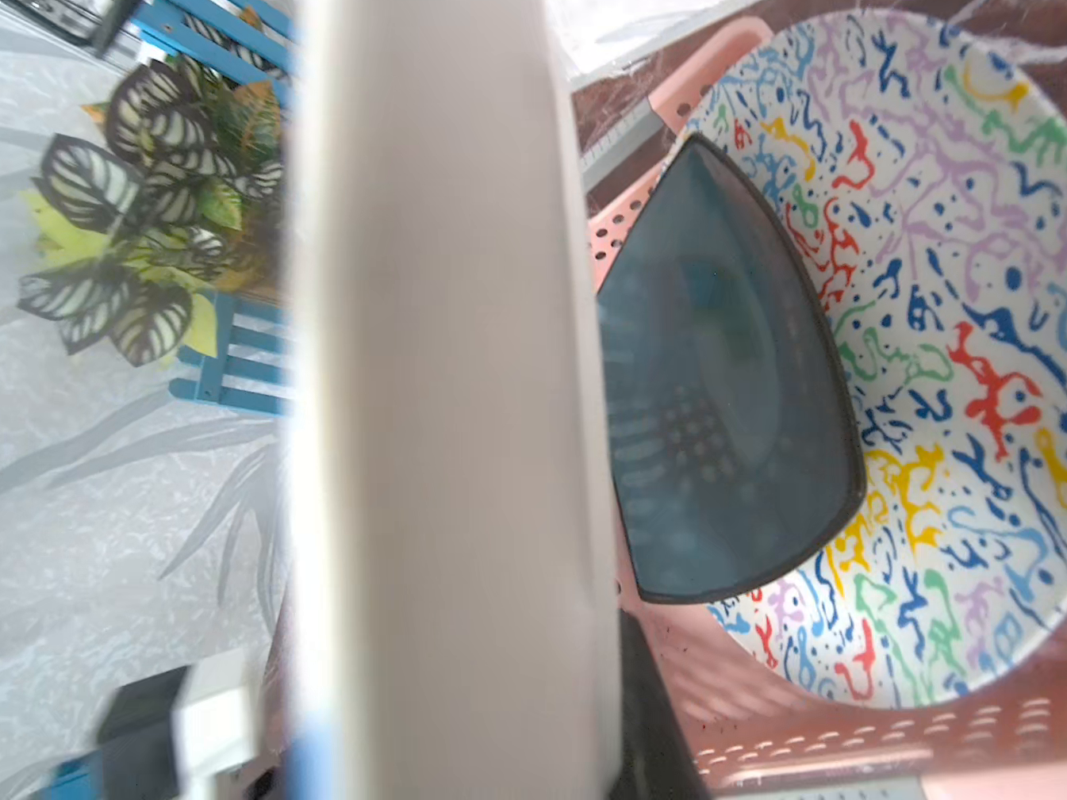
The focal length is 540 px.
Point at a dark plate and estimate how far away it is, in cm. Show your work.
Position in the image: (725, 409)
Endpoints: (673, 153), (762, 586)
Span in pixels = √((762 − 673)² + (586 − 153)²) = 442 px
True span ≈ 19.3 cm
Distance from the camera = focal length × true span / span in pixels = 540 × 19.3 / 442 = 23.6 cm
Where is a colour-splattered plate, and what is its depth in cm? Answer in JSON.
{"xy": [972, 344], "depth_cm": 16.2}
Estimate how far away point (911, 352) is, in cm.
18.0
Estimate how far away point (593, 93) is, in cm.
47.3
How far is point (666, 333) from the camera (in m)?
0.289
